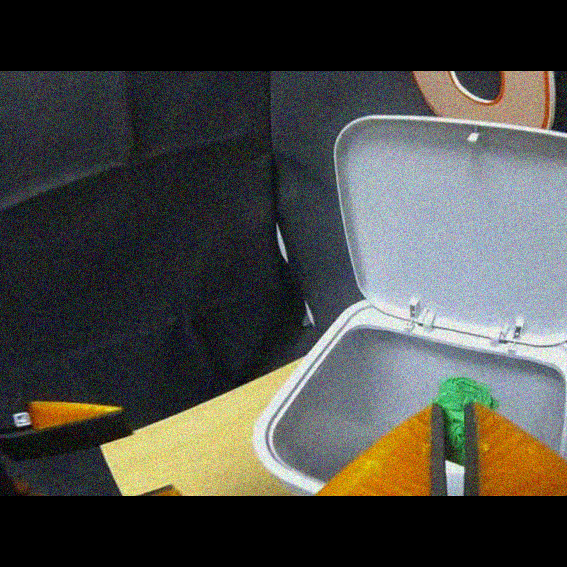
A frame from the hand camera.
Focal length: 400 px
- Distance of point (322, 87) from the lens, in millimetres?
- 570 mm
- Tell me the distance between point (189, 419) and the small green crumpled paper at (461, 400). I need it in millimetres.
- 596 mm
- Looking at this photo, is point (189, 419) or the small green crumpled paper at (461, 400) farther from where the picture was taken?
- point (189, 419)
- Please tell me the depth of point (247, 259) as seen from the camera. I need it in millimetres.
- 922 mm
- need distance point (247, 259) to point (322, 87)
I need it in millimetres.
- 479 mm
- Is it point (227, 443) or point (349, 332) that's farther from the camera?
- point (227, 443)
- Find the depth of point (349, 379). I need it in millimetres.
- 346 mm
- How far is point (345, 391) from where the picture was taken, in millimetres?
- 340 mm
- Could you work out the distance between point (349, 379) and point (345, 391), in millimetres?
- 14 mm
